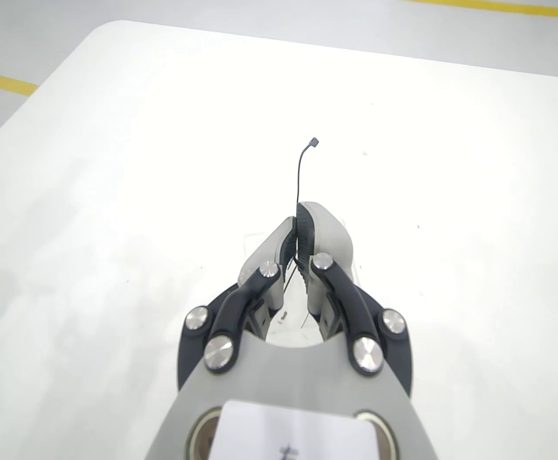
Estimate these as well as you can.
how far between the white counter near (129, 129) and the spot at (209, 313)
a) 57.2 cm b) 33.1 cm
b) 33.1 cm

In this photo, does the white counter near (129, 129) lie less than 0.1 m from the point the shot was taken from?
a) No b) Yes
a) No

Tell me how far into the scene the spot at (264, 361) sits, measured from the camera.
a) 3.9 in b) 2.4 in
b) 2.4 in

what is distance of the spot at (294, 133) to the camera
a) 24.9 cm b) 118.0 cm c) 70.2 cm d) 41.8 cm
a) 24.9 cm

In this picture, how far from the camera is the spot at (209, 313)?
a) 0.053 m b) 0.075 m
b) 0.075 m

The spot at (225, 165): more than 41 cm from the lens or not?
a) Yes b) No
b) No

